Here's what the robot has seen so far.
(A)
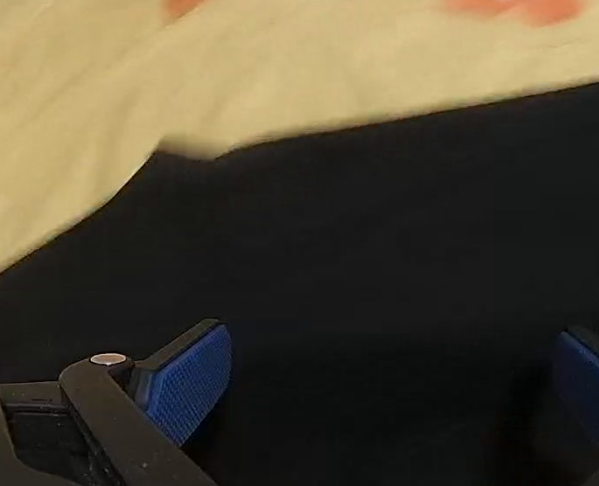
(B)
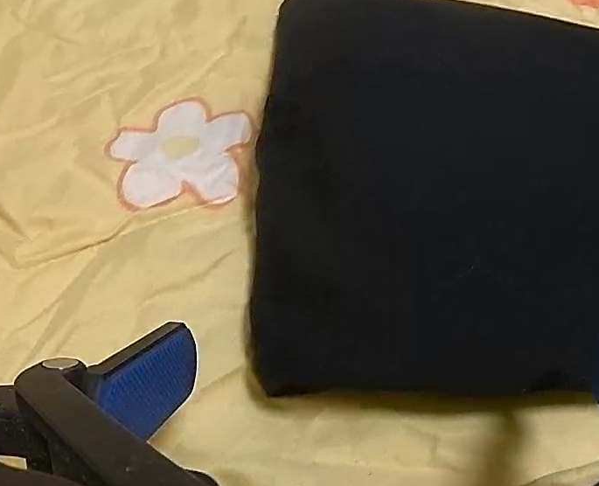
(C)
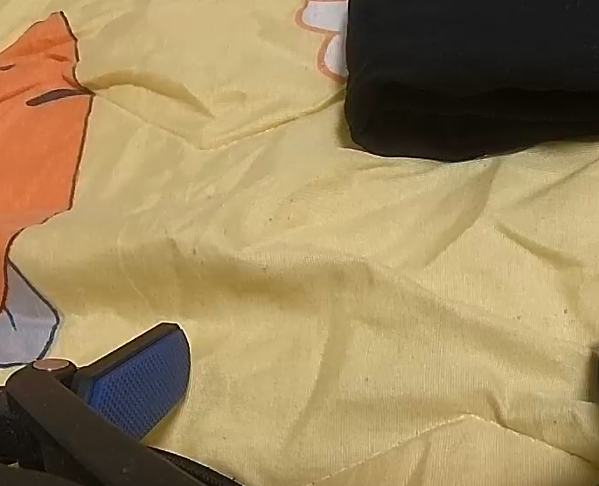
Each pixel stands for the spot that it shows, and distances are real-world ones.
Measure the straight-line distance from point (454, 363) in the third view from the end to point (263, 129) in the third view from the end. 0.160 m
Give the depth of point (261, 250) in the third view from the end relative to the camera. 0.218 m
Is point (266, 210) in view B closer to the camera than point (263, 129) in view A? yes
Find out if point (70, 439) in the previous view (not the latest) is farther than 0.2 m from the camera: no
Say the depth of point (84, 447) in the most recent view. 0.080 m
